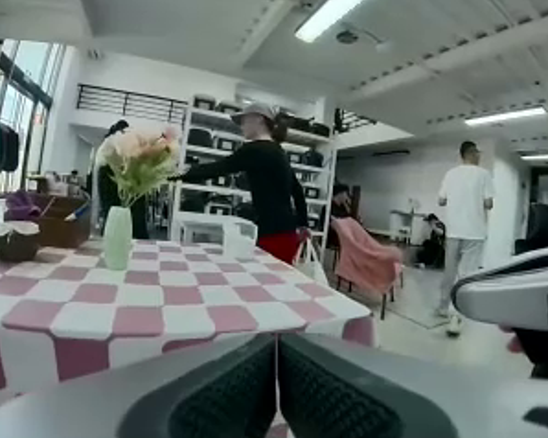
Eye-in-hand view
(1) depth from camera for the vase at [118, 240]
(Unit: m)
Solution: Relative to the camera, the vase at [118, 240] sits at a depth of 0.50 m.
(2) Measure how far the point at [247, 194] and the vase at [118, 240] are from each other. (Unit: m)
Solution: The point at [247, 194] and the vase at [118, 240] are 2.77 m apart.
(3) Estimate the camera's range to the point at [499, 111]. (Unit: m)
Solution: The image puts the point at [499, 111] at a depth of 3.50 m.
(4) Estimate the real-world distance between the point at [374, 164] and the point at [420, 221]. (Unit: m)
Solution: Taking depth into account, the point at [374, 164] and the point at [420, 221] are 1.51 m apart.
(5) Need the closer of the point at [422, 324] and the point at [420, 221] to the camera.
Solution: Between the point at [422, 324] and the point at [420, 221], the one more in the foreground is the point at [422, 324].
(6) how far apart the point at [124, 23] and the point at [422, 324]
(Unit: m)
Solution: A string stretched from the point at [124, 23] to the point at [422, 324] would measure 4.62 m.
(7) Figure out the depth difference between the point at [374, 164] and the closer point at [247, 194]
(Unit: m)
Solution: The extra depth of the point at [374, 164] over the point at [247, 194] is 2.32 m.
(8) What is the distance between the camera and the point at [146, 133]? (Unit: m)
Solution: The camera depth at the point at [146, 133] is 0.53 m.
